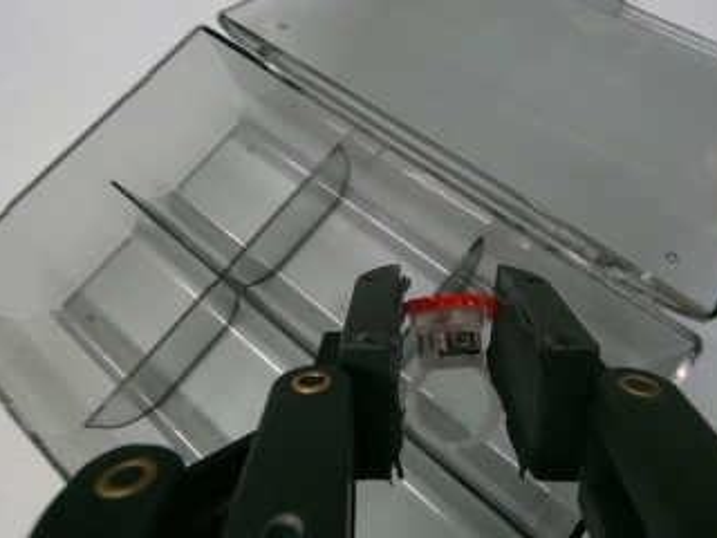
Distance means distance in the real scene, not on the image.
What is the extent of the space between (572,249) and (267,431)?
0.298 feet

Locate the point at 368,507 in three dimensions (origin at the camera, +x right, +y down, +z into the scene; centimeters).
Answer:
(0.3, 7.3, 14.8)

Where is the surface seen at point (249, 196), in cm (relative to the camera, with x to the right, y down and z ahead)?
(-4.3, -2.9, 19.7)

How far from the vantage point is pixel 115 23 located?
242 millimetres

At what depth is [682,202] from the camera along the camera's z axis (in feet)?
0.51

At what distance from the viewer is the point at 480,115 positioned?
182mm

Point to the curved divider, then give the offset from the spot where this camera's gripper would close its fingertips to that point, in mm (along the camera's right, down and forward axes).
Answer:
[294,218], offset (-40, -26, 58)

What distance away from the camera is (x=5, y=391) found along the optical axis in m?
0.14

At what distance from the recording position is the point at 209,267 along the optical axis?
18.8 cm

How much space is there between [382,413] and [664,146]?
0.496 feet

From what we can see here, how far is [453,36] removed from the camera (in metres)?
0.20

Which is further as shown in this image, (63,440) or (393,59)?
(393,59)

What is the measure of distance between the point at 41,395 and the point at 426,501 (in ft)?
0.40

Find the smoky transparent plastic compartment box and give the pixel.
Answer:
(61, 270)

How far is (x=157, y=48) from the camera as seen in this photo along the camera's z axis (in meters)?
0.23

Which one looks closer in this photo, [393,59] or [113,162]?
[113,162]

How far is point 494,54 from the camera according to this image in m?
0.19

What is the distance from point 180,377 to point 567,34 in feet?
0.64

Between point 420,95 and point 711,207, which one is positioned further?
point 420,95
